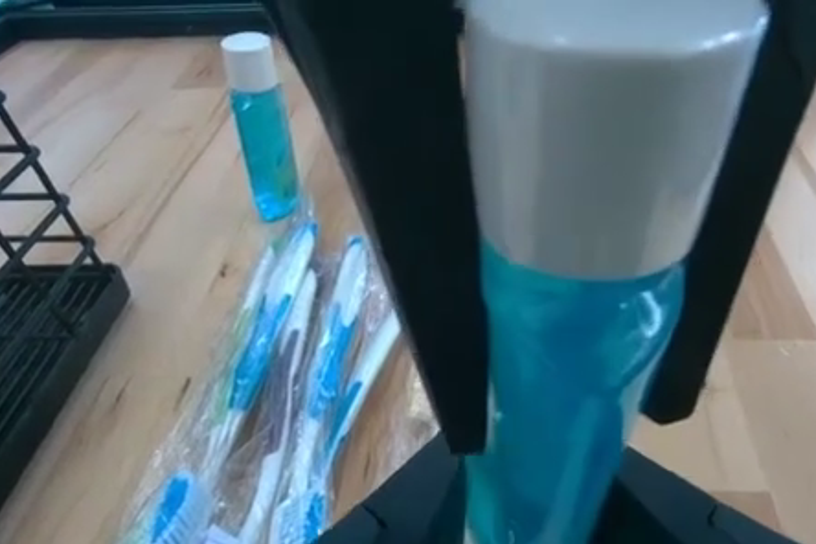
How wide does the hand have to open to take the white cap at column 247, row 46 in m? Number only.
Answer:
0.022
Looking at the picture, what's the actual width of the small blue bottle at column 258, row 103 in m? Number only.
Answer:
0.025
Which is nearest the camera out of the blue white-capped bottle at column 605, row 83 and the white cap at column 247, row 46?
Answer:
blue white-capped bottle
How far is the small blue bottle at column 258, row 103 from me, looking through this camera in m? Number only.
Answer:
0.284
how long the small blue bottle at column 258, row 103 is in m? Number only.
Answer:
0.091
